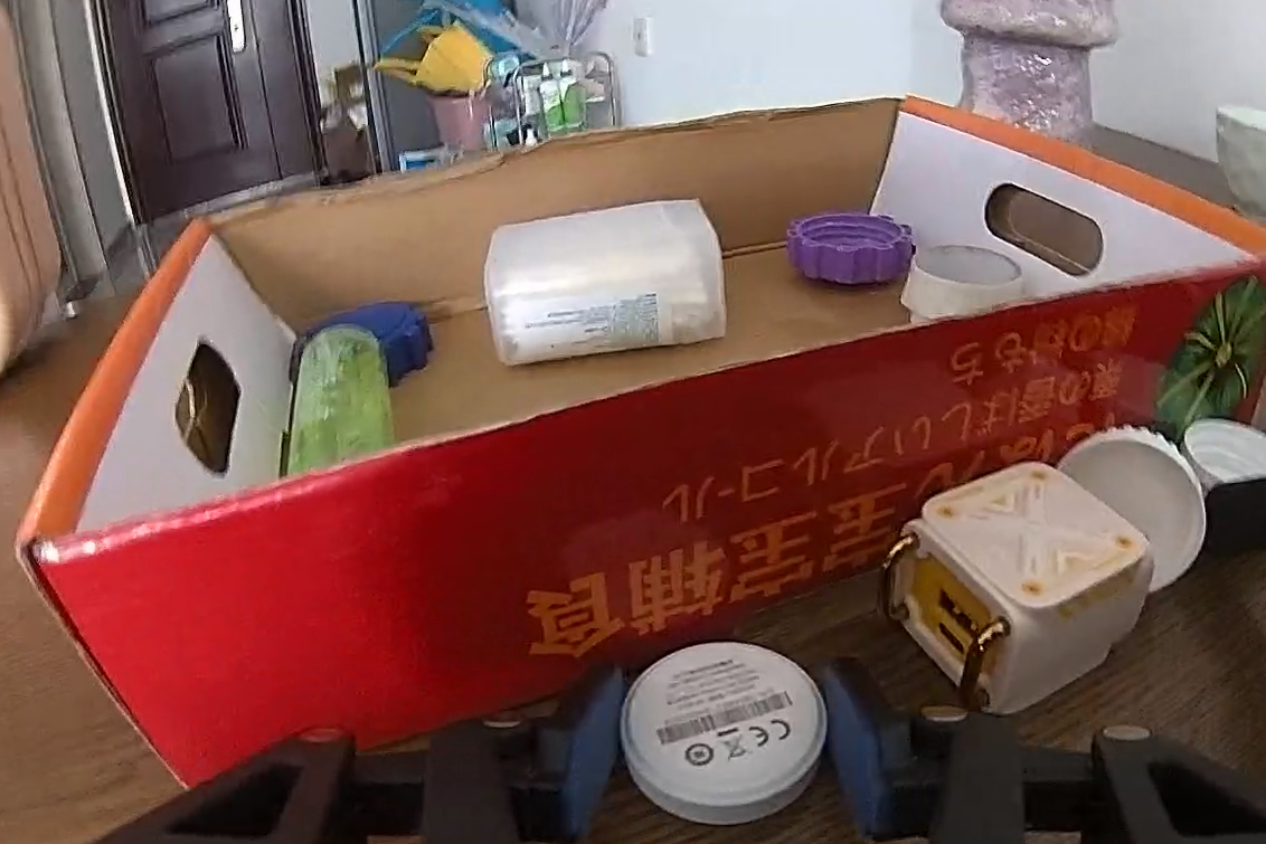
[request] Would the green bottle near [337, 404] have to move leftward in the image to sit directly above or below the flat white disc?
[reply] No.
[request] If the white packet near [605, 281] were pushed straight away from the purple lid, which way would it move from the camera's view, right or left?
[reply] Left.
[request] Suppose the white cube near [1036, 582] gets packed so it sits right over the flat white disc. In the photo, does the white cube near [1036, 582] move left or right?
[reply] Left.
[request] Which way would a fan aimed from the purple lid at the white packet near [605, 281] push the air, right or left as seen by the camera?
[reply] Left.
[request] Which of the purple lid or the white cube near [1036, 582] could a straight wire from the camera reach using the shorter length?
[reply] The white cube.
[request] With one ping from a sonar on the camera, would it pick up the echo off the white packet near [605, 281] before the one off the white cube near [1036, 582]?
[reply] No.
